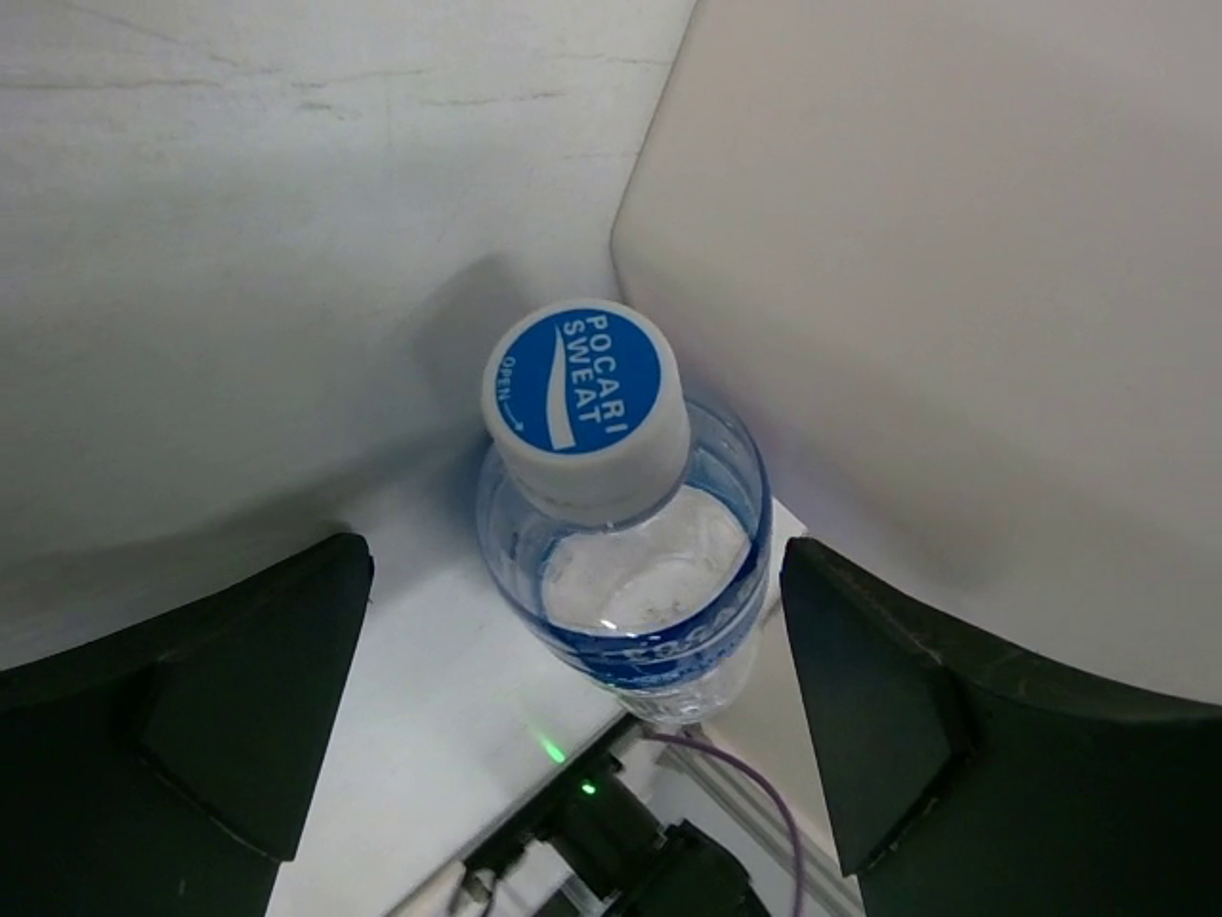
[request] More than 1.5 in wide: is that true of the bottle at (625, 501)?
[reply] yes
